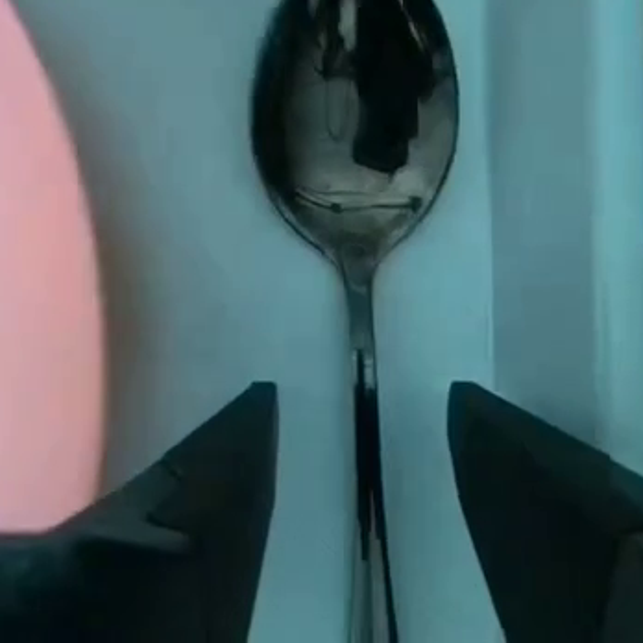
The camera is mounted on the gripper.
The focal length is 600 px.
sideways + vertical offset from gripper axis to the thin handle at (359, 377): 0.2 cm left, then 0.4 cm up
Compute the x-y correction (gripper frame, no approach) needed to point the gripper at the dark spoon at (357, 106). 0.2 cm left, then 5.2 cm up
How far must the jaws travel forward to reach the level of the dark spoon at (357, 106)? approximately 2.4 cm
